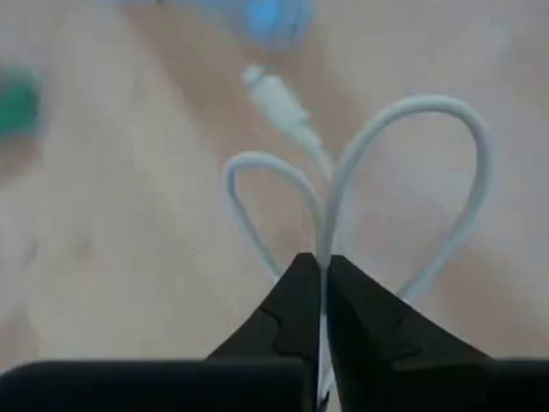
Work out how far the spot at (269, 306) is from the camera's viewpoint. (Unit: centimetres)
7.7 cm

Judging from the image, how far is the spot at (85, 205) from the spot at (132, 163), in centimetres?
3.7 cm

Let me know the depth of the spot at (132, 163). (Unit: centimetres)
25.1 cm

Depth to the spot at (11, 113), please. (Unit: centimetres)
27.1 cm

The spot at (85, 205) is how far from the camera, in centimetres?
25.1 cm

